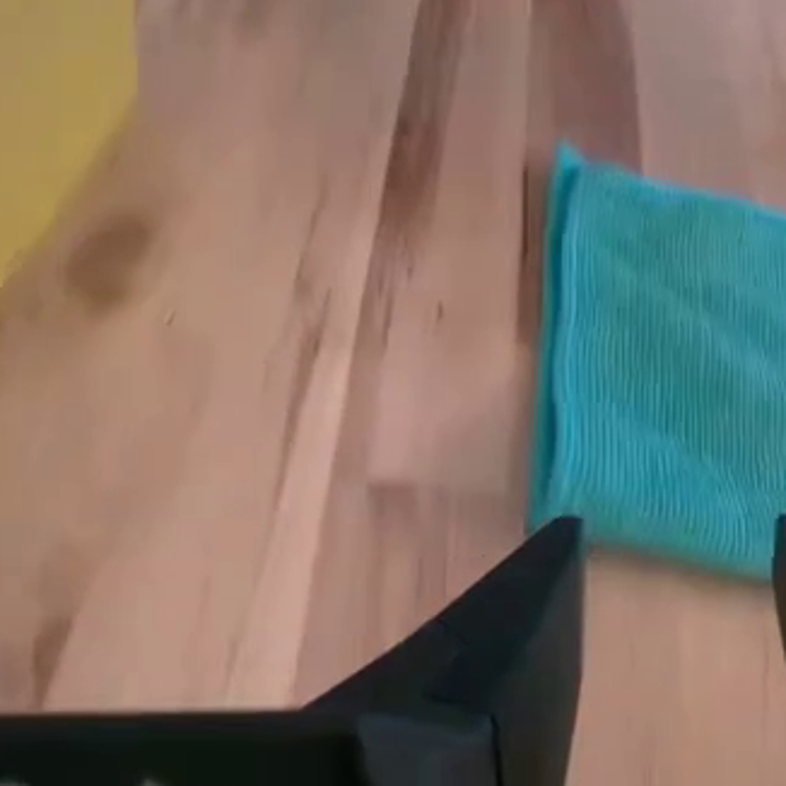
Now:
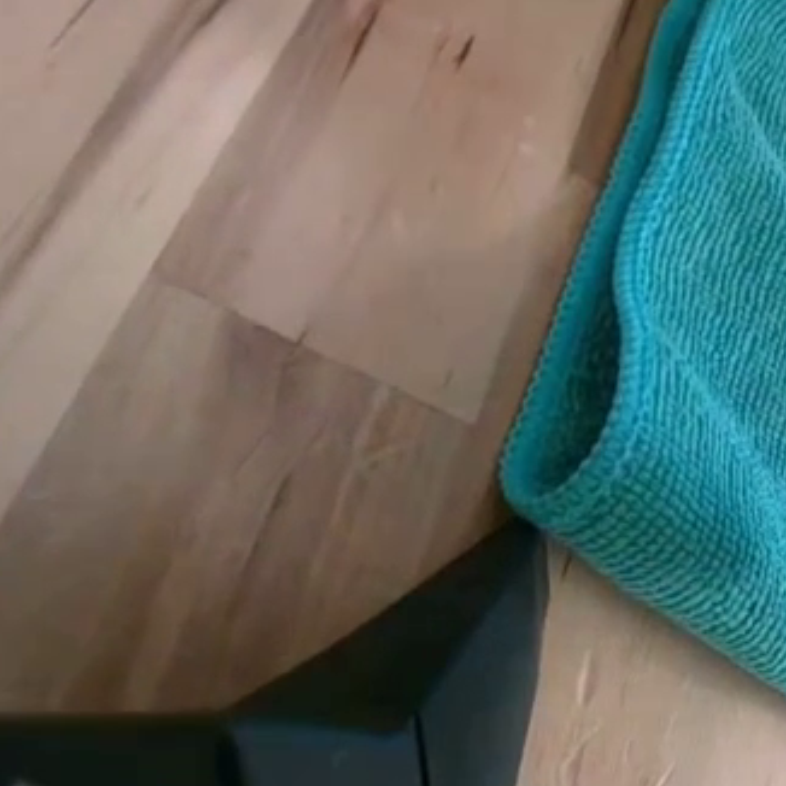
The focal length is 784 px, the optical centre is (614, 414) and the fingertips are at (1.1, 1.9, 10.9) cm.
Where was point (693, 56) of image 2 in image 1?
[567, 249]
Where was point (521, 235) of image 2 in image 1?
[503, 387]
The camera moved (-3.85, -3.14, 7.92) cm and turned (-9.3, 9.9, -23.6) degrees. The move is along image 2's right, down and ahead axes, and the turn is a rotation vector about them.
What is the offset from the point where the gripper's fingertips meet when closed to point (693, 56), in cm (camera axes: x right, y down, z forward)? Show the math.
Match in image 1: (567, 249)
Lens distortion: small
Corrected for the turn = (567, 249) rotated by (9.3, -9.9, 23.6) degrees = (529, 75)
Shift in x = 529 - 693 = -164 px
Pixels from centre = 529 - 614 = -85 px
Depth = (focal length * move right - pixels from centre * move ahead) / shift = (784 * (-3.85) - (-85) * 7.92) / (-164) = (-3018.4 - (-673.2)) / (-164) = -2345.2 / (-164) = 14.3 cm
Right of the camera = (x - centre x) * depth / focal length = (693 - 614) * 14.3 / 784 = 1.4 cm
Down from the camera = (y - centre y) * depth / focal length = (56 - 414) * 14.3 / 784 = -6.5 cm
From the fingertips = (right, down, depth) - fingertips = (1.4, -6.5, 14.3) - (1.1, 1.9, 10.9) = (0.3, -8.4, 3.4) cm
Is that point where the fingertips would close? no
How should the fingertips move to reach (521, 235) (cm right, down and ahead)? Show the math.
Match in image 1: (503, 387)
Lens distortion: small
Corrected for the turn = (503, 387) rotated by (9.3, -9.9, 23.6) degrees = (408, 183)
Shift in x = 408 - 521 = -113 px
Pixels from centre = 408 - 614 = -206 px
Depth = (focal length * move right - pixels from centre * move ahead) / shift = (784 * (-3.85) - (-206) * 7.92) / (-113) = (-3018.4 - (-1631.52)) / (-113) = -1386.88 / (-113) = 12.3 cm
Right of the camera = (x - centre x) * depth / focal length = (521 - 614) * 12.3 / 784 = -1.5 cm
Down from the camera = (y - centre y) * depth / focal length = (235 - 414) * 12.3 / 784 = -2.8 cm
From the fingertips = (right, down, depth) - fingertips = (-1.5, -2.8, 12.3) - (1.1, 1.9, 10.9) = (-2.6, -4.7, 1.4) cm
Is that point where the fingertips would close? no
